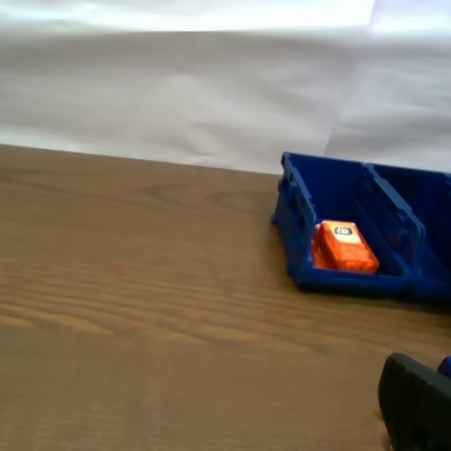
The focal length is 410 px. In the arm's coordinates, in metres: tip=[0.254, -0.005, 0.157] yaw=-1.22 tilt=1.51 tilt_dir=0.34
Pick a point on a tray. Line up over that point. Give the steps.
Tray: pixel (416, 244)
Spot straight below the gripper: below the image
Gap right in the image ≈ 0.210 m
Gap up in the image ≈ 0.246 m
Image right, in the arm's axes = (cos(yaw), sin(yaw)) = (cos(-1.22), sin(-1.22)) = (0.344, -0.939)
Image up, in the arm's axes = (-sin(yaw), cos(yaw)) = (0.939, 0.344)
Move = gap right × image right + gap up × image up = 0.210 × (0.344, -0.939) + 0.246 × (0.939, 0.344) = (0.303, -0.113) m
New position = tip + move = (0.254, -0.005) + (0.303, -0.113) = (0.557, -0.118) m
Length of the move = √(0.303² + (-0.113)²) = 0.323 m
Lined up before moving (within 0.02 m)? 0.323 ≥ 0.02, so no
